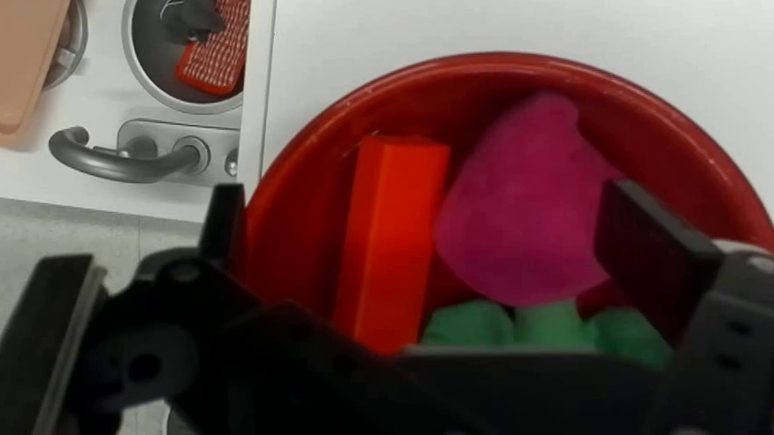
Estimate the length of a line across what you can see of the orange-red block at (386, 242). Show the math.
Real size ≈ 3.1 cm
Edges: (345, 236), (434, 250)
Size in the image = √((434 - 345)² + (250 - 236)²) = 90 px
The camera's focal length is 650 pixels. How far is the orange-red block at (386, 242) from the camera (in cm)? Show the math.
Depth = focal length × real size / size in the image = 650 × 3.1 / 90 = 22.4 cm
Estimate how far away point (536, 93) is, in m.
0.198
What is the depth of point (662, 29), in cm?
22.8
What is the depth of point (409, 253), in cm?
21.9
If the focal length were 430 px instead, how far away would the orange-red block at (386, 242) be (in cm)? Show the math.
Depth = focal length × real size / size in the image = 430 × 3.1 / 90 = 14.8 cm
